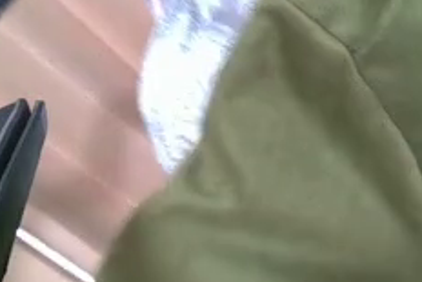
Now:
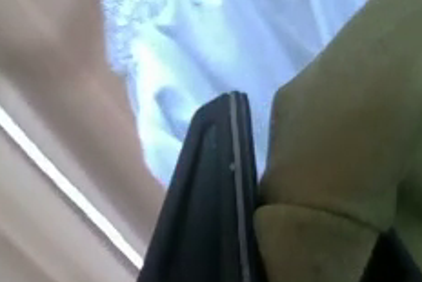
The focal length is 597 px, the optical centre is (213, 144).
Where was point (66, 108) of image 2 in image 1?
[108, 227]
